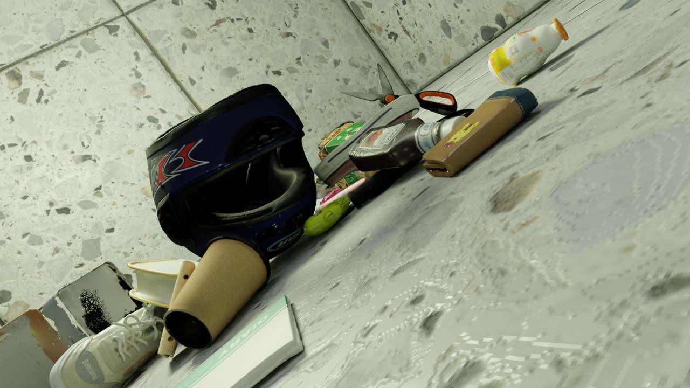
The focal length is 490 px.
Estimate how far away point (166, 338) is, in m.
0.625
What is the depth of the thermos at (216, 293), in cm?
60.5
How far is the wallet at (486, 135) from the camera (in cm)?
52.3
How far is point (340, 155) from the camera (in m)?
0.775
